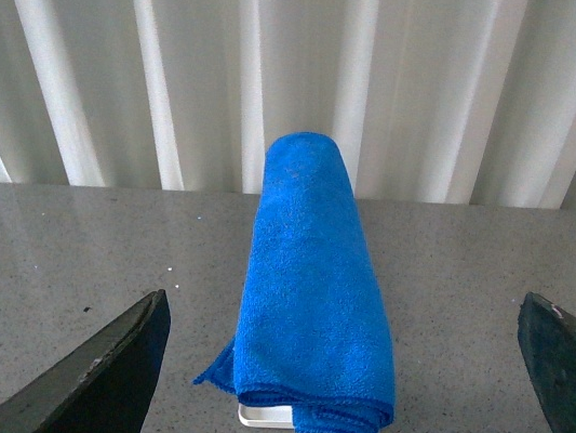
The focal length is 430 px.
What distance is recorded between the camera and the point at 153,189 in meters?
0.75

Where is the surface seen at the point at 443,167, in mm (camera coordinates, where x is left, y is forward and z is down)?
(-252, 691, -80)

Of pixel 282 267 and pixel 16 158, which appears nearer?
pixel 282 267

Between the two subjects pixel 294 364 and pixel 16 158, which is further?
pixel 16 158

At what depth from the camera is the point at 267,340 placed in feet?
1.01

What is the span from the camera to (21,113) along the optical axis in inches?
27.88

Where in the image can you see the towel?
(311,278)

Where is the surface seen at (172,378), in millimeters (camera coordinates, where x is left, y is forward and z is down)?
(110, 411, 154)

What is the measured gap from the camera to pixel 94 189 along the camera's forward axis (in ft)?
2.40

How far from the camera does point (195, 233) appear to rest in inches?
24.64

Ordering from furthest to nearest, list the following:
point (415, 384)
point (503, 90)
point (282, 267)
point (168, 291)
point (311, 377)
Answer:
1. point (503, 90)
2. point (168, 291)
3. point (415, 384)
4. point (282, 267)
5. point (311, 377)

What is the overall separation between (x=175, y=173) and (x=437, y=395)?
1.670ft

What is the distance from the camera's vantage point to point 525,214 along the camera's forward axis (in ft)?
2.32

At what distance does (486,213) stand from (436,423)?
425mm

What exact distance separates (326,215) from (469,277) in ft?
0.87

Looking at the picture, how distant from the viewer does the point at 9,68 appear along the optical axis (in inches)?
26.36

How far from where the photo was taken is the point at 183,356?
1.423ft

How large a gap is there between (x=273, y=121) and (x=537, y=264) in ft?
1.41
